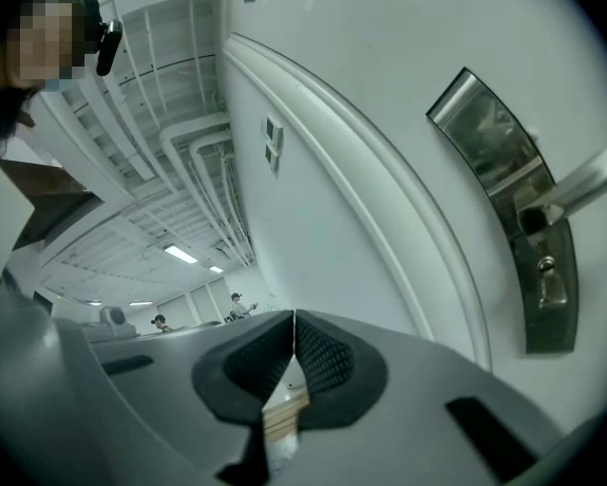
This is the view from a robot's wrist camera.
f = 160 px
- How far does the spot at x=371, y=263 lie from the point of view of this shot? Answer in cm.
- 32.1 centimeters, roughly.
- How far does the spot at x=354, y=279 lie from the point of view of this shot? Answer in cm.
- 40.5 centimeters, roughly.
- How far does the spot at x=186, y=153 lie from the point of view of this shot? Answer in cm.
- 100.9 centimeters, roughly.
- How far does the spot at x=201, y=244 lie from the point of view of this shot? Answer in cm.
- 262.9 centimeters, roughly.
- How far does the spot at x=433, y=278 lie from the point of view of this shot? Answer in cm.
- 19.3 centimeters, roughly.
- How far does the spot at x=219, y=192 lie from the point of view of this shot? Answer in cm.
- 183.9 centimeters, roughly.
